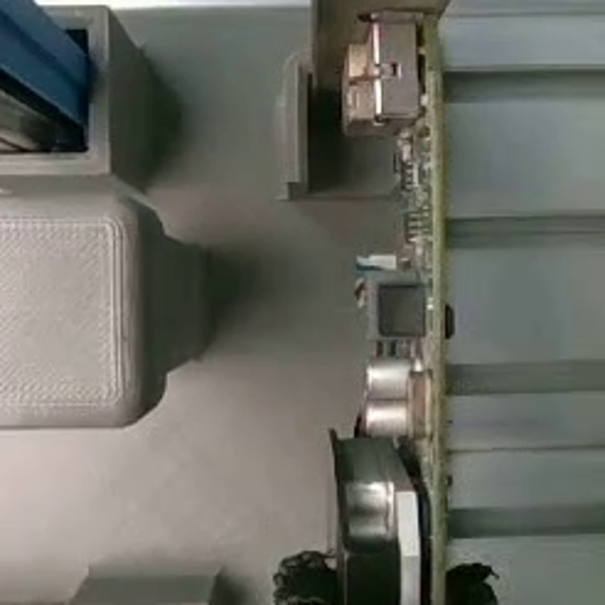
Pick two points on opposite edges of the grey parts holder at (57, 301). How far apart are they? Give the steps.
Actual size ≈ 2.8 cm
Edge pixels: (61, 195), (61, 426)
Size in pixels = 426 - 195 = 231 px
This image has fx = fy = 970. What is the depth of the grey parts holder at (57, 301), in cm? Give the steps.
Distance = focal length · actual size / size in pixels = 970 · 2.8 / 231 = 11.8 cm
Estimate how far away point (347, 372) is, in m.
0.26
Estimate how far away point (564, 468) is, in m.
0.26
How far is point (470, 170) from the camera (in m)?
0.26
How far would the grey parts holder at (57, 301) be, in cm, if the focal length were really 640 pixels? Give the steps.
Distance = focal length · actual size / size in pixels = 640 · 2.8 / 231 = 7.8 cm
